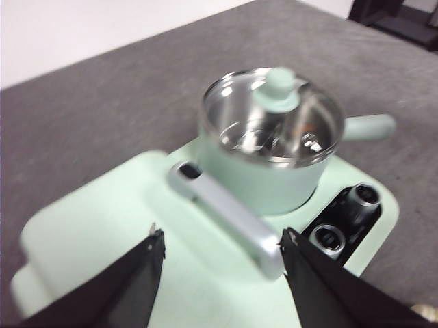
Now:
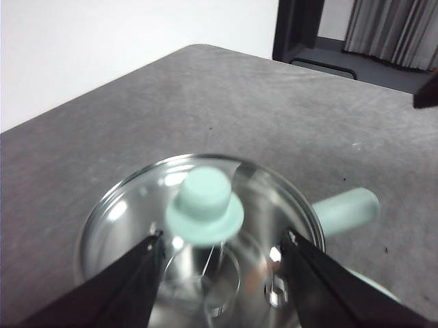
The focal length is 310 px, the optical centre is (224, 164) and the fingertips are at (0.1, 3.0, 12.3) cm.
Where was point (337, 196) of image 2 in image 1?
[365, 116]
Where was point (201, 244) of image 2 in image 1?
[271, 111]
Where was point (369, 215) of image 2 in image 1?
[384, 134]
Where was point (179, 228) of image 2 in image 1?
[261, 102]
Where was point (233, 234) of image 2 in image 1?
[289, 111]
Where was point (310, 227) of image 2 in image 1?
[338, 124]
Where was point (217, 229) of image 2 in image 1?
[282, 105]
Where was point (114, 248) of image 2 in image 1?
[221, 113]
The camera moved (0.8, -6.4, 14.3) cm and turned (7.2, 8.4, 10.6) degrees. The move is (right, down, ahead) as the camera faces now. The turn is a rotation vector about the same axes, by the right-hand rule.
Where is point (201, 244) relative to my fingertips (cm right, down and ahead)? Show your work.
Same point in image 1: (271, 111)
Lens distortion: small
Corrected for the turn = (271, 111) rotated by (-7.2, -8.4, -10.6) degrees = (218, 147)
Disparity in y = 147 - 244 = -97 px
Pixels from centre = 147 - 164 = -17 px
Depth = (focal length * move down - pixels from centre * move ahead) / disparity = (310 * (-6.4) - (-17) * 14.3) / (-97) = (-1984 - (-243.1)) / (-97) = -1740.9 / (-97) = 17.9 cm
Right of the camera = (x - centre x) * depth / focal length = (201 - 224) * 17.9 / 310 = -1.3 cm
Down from the camera = (y - centre y) * depth / focal length = (244 - 164) * 17.9 / 310 = 4.6 cm
From the fingertips = (right, down, depth) - fingertips = (-1.3, 4.6, 17.9) - (0.1, 3.0, 12.3) = (-1.4, 1.6, 5.6) cm
Between the fingers? no
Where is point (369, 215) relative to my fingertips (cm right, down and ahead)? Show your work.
Same point in image 1: (384, 134)
Lens distortion: small
Corrected for the turn = (384, 134) rotated by (-7.2, -8.4, -10.6) degrees = (325, 151)
Disparity in y = 151 - 215 = -64 px
Pixels from centre = 151 - 164 = -13 px
Depth = (focal length * move down - pixels from centre * move ahead) / disparity = (310 * (-6.4) - (-13) * 14.3) / (-64) = (-1984 - (-185.9)) / (-64) = -1798.1 / (-64) = 28.1 cm
Right of the camera = (x - centre x) * depth / focal length = (369 - 224) * 28.1 / 310 = 13.1 cm
Down from the camera = (y - centre y) * depth / focal length = (215 - 164) * 28.1 / 310 = 4.6 cm
From the fingertips = (right, down, depth) - fingertips = (13.1, 4.6, 28.1) - (0.1, 3.0, 12.3) = (13.0, 1.6, 15.8) cm
Between the fingers? no
